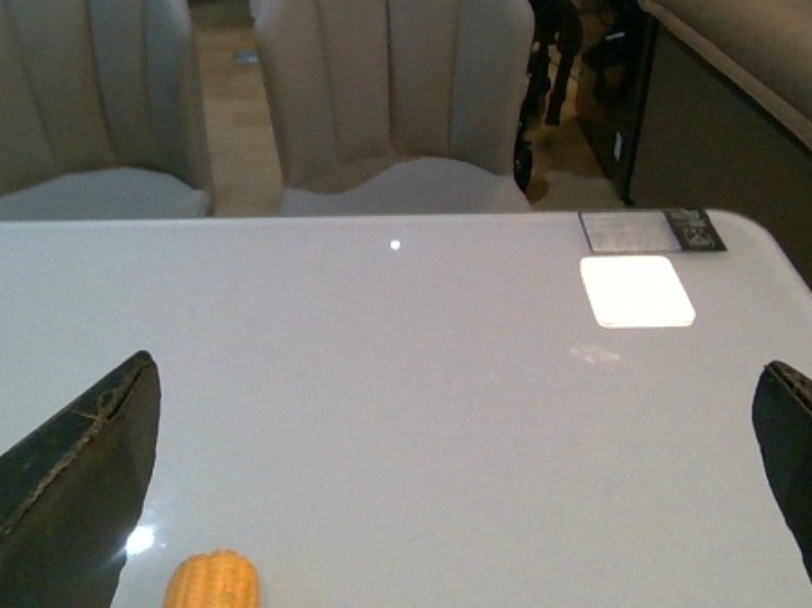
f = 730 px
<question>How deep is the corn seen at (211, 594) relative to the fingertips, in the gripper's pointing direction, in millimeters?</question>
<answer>150</answer>
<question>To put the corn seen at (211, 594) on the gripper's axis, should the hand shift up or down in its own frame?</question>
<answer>down</answer>
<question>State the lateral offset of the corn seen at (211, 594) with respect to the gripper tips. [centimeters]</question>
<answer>10.5 to the left</answer>
